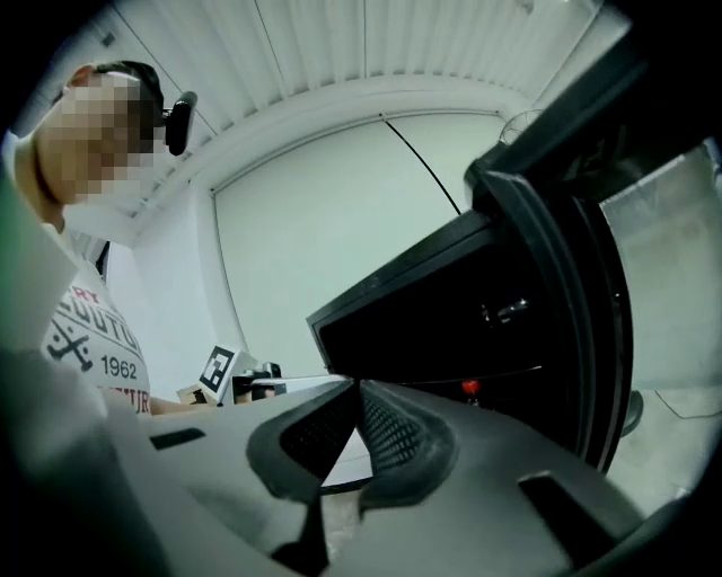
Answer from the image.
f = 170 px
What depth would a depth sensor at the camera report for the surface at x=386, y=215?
About 103.5 cm.
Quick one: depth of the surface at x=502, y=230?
About 10.1 cm.
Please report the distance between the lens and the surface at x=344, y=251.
About 101.2 cm.
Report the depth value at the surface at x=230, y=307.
About 100.0 cm.
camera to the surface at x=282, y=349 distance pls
About 96.6 cm.
